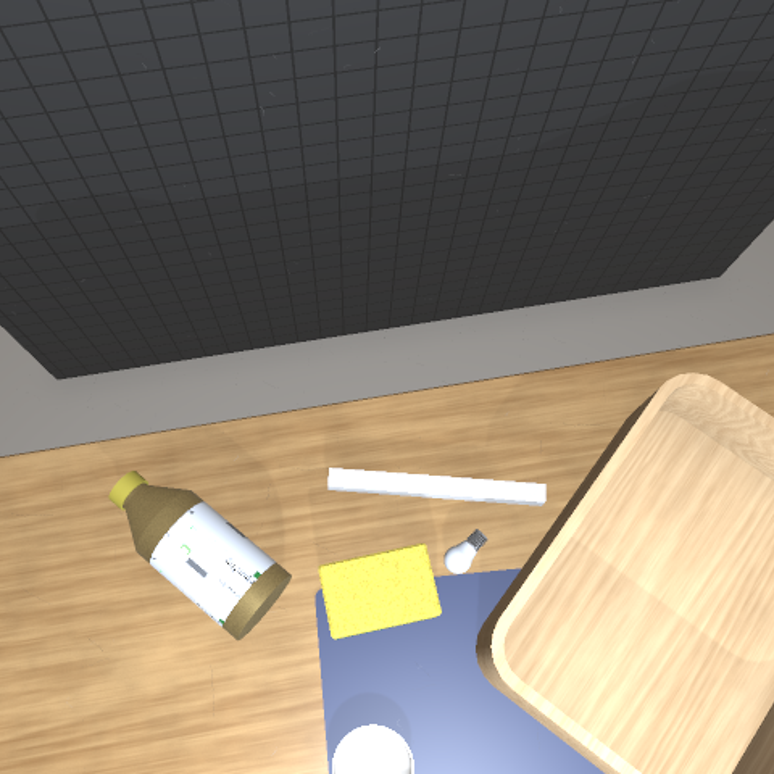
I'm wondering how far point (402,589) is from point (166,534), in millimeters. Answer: 184
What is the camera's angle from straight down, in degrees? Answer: 17
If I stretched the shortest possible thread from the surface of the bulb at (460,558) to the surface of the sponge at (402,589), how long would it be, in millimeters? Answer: 14
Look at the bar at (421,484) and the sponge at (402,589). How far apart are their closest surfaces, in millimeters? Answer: 43
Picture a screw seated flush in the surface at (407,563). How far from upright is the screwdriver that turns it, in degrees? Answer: 0
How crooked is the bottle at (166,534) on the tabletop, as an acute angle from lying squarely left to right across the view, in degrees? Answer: 39
